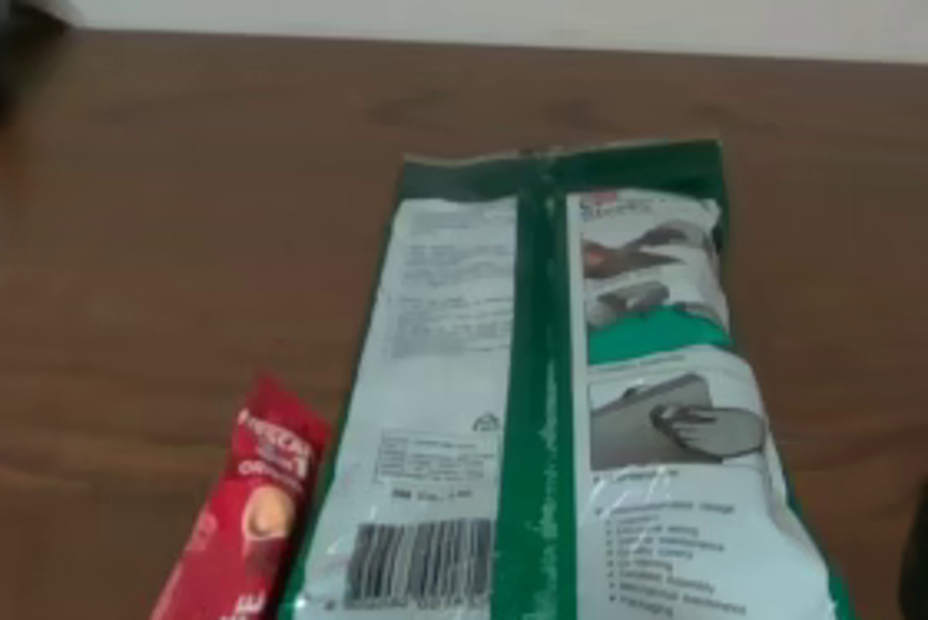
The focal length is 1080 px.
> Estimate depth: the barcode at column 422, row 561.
~27.1 centimetres
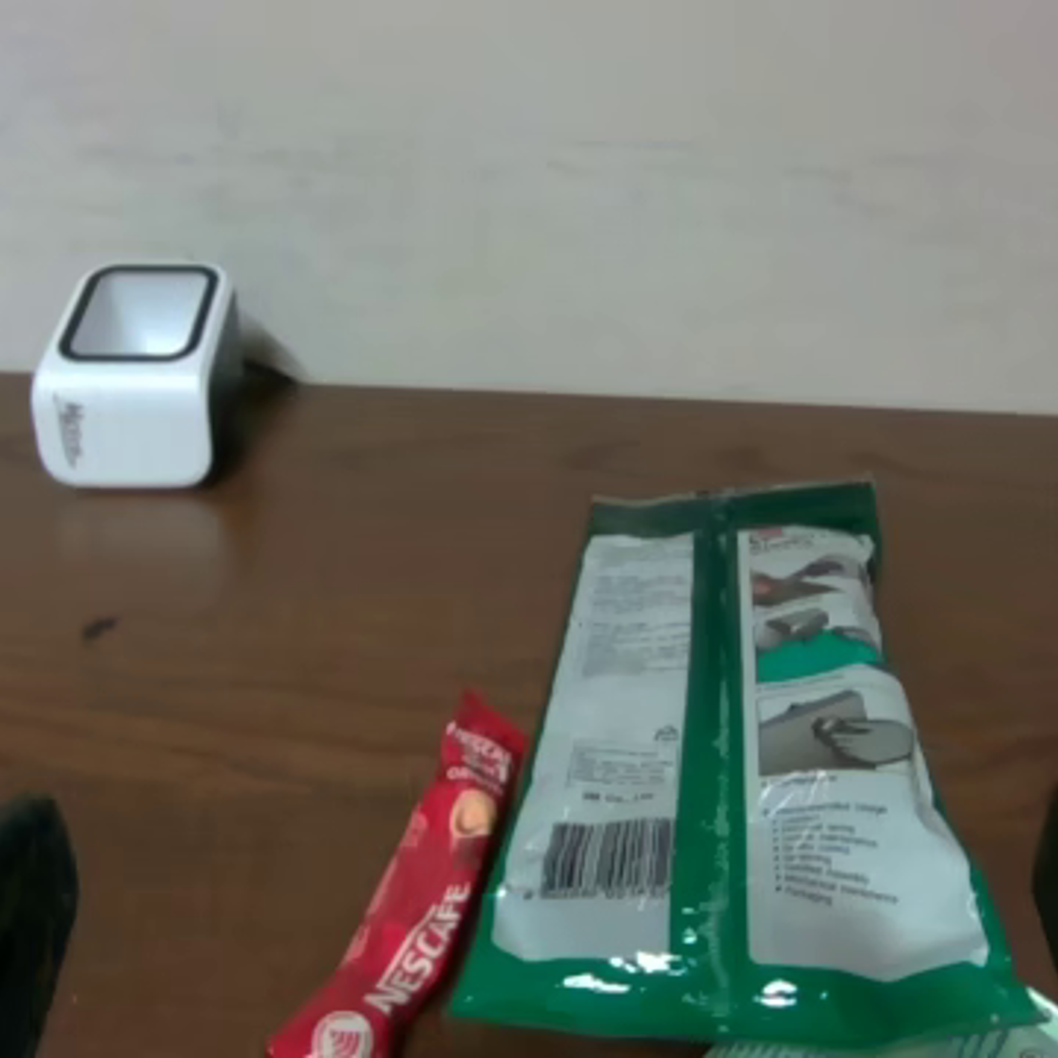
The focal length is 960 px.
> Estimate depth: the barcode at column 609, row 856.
~27.1 centimetres
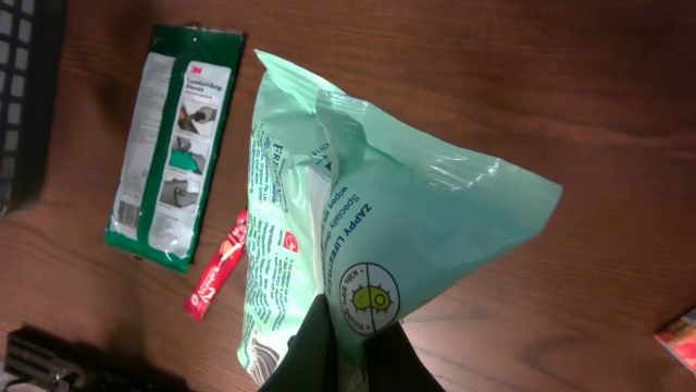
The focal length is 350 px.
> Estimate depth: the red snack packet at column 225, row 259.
~42.3 centimetres
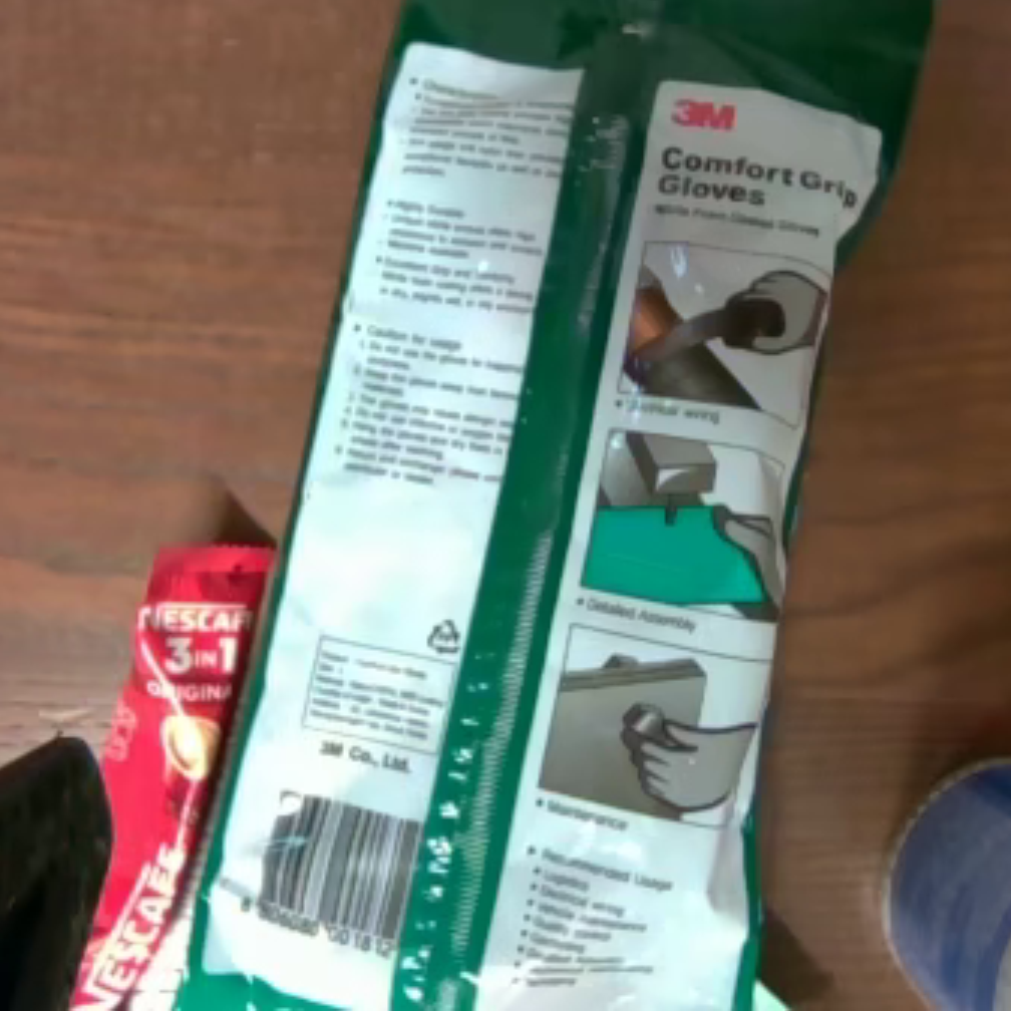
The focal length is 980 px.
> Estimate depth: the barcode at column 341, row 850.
~23.2 centimetres
